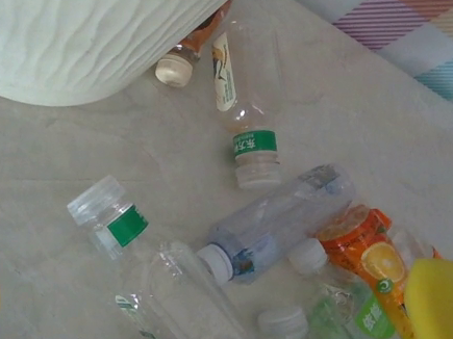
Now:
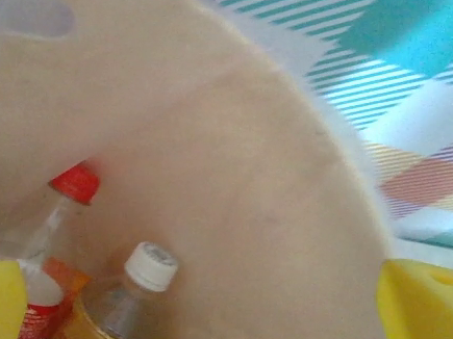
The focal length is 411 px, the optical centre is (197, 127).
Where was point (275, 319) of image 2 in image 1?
out of view
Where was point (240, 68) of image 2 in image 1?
out of view
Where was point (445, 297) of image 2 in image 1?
on the gripper
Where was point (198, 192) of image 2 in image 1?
out of view
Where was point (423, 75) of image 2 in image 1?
out of view
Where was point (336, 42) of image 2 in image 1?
out of view
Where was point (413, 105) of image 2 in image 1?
out of view
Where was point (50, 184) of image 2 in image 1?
out of view
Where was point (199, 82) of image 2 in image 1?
out of view
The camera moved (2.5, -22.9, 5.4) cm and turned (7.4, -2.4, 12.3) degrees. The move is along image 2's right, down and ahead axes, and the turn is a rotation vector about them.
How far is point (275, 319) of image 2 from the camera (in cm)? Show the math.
In image 1: out of view, so can't triangulate
Depth ~ 18.6 cm
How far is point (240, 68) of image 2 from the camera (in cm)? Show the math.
In image 1: out of view, so can't triangulate
Depth ~ 16.8 cm
